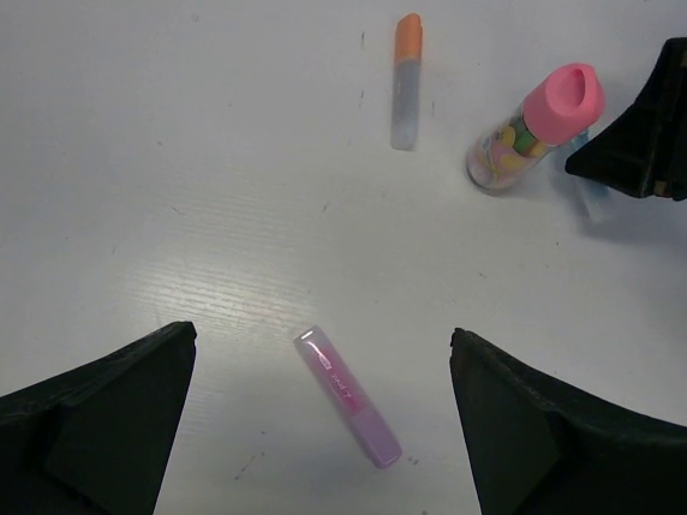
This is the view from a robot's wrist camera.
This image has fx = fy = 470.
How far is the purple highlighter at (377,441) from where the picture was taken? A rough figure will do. 14 inches
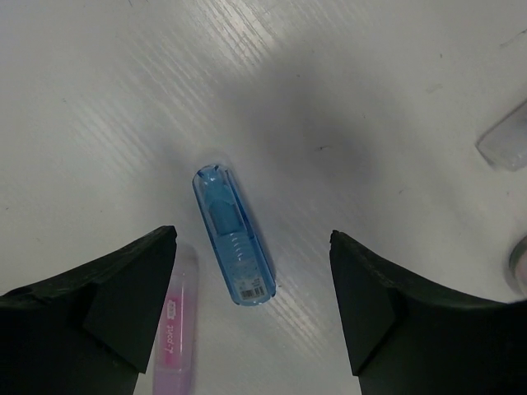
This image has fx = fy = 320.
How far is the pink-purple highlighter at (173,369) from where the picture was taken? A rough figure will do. 8 inches
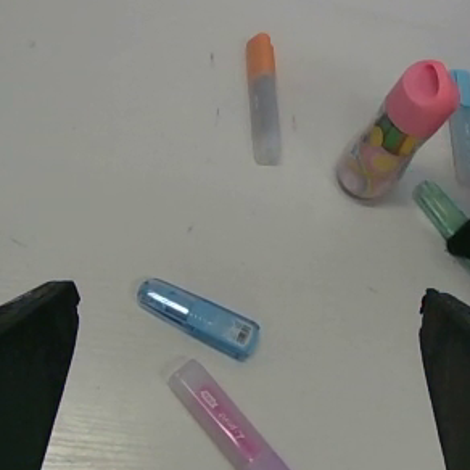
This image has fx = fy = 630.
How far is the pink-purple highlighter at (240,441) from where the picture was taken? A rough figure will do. 15 inches
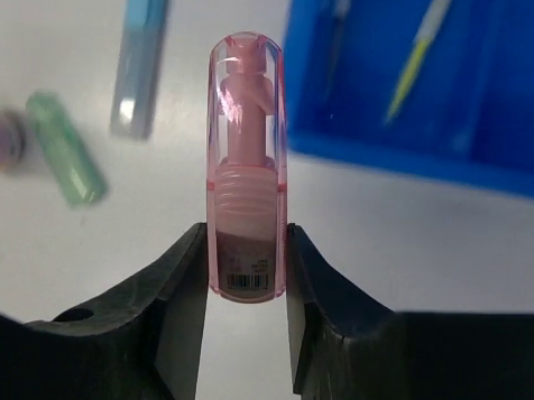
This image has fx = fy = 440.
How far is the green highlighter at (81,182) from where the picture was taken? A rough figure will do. 12 inches
